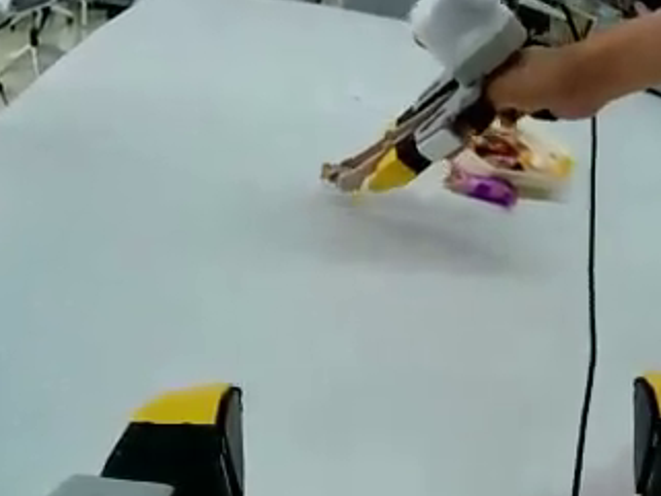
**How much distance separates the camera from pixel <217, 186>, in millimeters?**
405 millimeters

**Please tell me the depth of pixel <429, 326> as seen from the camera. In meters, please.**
0.323 meters

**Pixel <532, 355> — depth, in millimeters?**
310 millimeters

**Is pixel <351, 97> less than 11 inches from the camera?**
no

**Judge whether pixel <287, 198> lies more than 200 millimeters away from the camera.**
yes

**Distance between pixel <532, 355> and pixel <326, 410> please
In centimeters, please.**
16.7 centimeters

